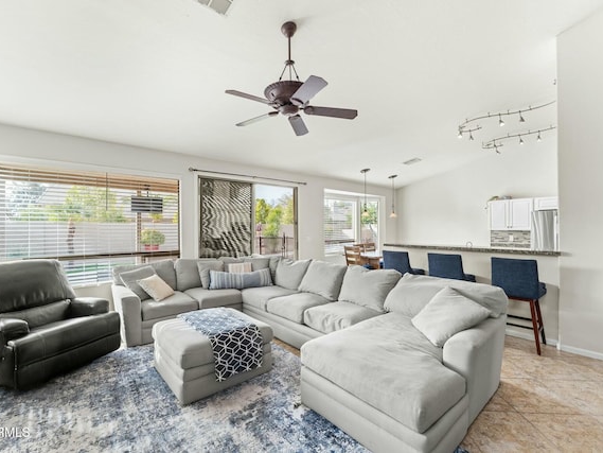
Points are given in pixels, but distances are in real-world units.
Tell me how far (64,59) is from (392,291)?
11.8ft

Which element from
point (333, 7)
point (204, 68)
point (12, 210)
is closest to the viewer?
point (333, 7)

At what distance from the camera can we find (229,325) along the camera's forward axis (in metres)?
2.42

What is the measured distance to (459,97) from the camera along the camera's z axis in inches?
154

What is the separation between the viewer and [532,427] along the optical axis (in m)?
1.90

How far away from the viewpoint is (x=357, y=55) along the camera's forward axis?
2.85 metres

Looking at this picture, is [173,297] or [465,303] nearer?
[465,303]

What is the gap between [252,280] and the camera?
4.17m

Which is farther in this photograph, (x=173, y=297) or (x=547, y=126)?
(x=547, y=126)

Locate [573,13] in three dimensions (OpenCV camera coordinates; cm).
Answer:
(255, -200, 280)

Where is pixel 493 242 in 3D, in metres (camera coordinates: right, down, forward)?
(4.39, 0.37, 6.80)

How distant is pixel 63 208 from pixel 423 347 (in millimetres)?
4501

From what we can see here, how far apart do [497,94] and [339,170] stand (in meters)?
3.13

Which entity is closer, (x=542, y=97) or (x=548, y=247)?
(x=542, y=97)

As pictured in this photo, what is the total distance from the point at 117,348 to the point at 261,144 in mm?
3371

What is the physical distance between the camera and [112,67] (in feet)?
8.46

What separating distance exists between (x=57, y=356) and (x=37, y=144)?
2718 mm

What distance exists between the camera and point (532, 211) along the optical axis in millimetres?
5985

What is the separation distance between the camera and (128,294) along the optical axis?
10.5ft

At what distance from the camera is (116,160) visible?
4082mm

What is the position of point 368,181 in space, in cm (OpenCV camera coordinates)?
(177, -119, 782)

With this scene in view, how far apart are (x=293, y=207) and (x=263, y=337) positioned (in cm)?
410

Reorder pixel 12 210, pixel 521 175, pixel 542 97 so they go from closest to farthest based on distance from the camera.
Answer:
pixel 12 210 < pixel 542 97 < pixel 521 175
